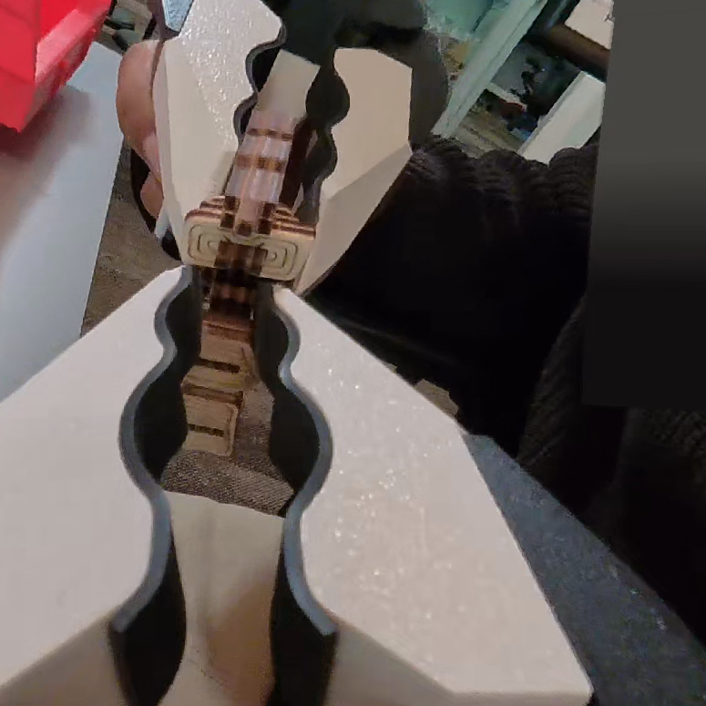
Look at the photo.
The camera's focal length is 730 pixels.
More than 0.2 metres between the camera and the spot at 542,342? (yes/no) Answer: yes
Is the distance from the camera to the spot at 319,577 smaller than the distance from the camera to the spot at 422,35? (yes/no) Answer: yes
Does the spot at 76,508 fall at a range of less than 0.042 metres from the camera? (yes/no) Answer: no
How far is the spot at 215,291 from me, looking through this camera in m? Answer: The spot at 215,291 sits about 0.145 metres away.
